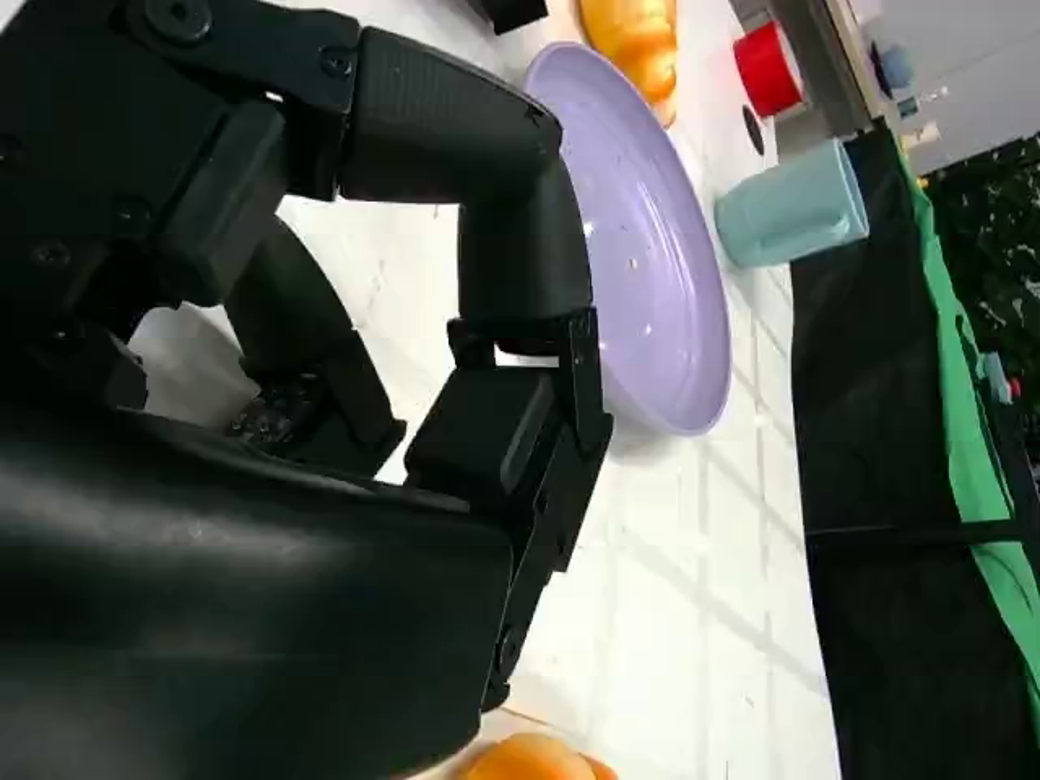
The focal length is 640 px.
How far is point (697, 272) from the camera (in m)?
0.380
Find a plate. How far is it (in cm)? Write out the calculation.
Pixel: (667, 356)
Opposite edges: (588, 49), (689, 434)
Span in the image = √((689 − 588)² + (434 − 49)²) = 398 px
Physical span ≈ 20.3 cm
Depth = focal length × physical span ÷ span in the image = 640 × 20.3 ÷ 398 = 32.6 cm
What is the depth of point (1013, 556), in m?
0.715
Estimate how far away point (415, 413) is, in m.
0.206
